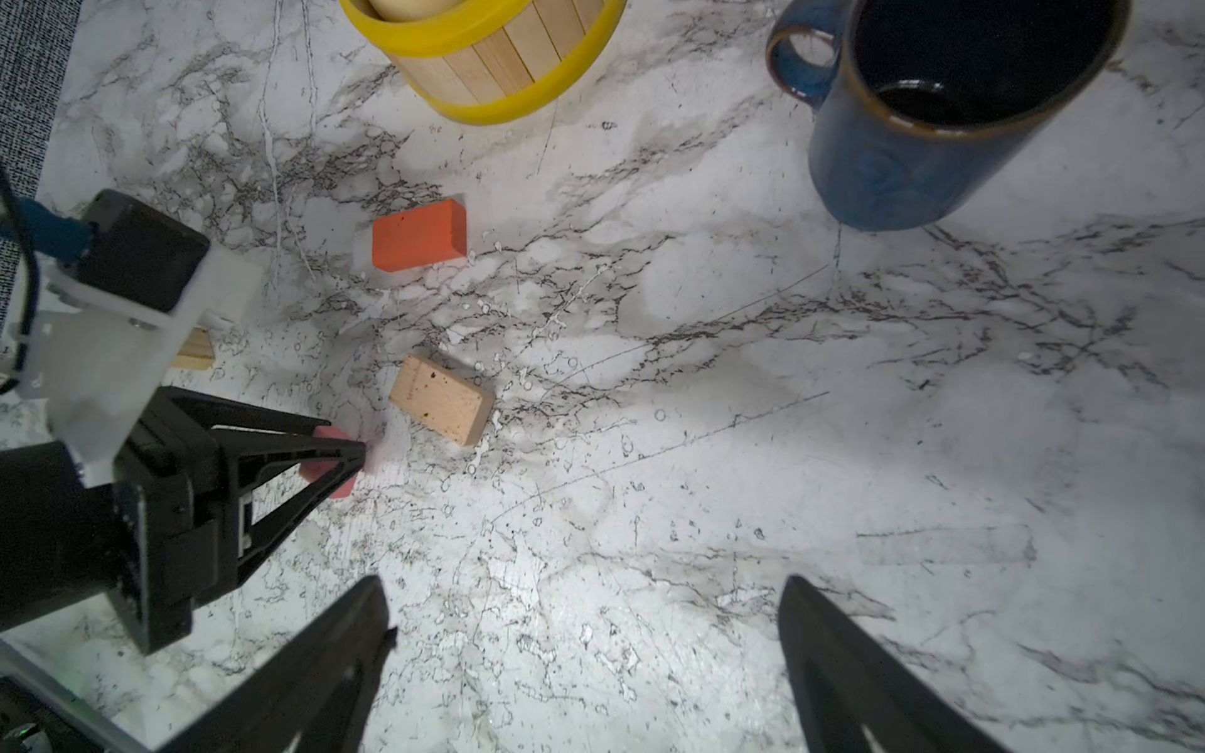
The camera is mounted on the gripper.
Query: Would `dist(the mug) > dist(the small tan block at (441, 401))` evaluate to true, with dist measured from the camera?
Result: no
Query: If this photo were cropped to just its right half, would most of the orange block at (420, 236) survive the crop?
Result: no
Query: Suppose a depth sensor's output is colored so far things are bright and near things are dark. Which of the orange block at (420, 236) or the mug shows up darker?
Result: the mug
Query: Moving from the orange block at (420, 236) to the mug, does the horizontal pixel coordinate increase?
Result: yes
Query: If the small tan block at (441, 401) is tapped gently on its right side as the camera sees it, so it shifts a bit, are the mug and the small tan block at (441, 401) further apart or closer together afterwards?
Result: further apart
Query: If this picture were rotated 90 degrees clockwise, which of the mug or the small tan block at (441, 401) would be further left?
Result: the small tan block
